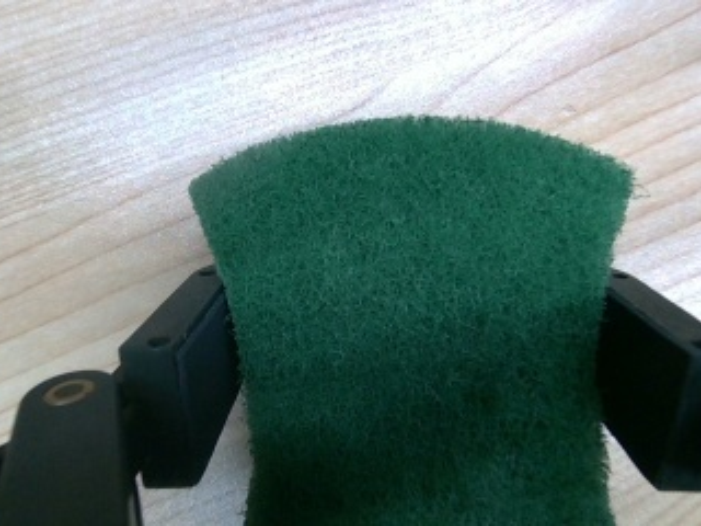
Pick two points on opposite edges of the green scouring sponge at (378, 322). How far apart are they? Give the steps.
True size ≈ 5.7 cm
Opposite edges: (235, 322), (596, 322)
Size in pixels = 596 - 235 = 361 px
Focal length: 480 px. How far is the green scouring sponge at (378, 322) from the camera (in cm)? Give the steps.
Depth = focal length · true size / size in pixels = 480 · 5.7 / 361 = 7.6 cm
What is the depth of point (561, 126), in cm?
10.8
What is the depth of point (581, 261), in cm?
7.3
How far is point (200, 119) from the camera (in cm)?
10.6
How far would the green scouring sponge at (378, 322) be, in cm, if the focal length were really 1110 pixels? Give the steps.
Depth = focal length · true size / size in pixels = 1110 · 5.7 / 361 = 17.5 cm
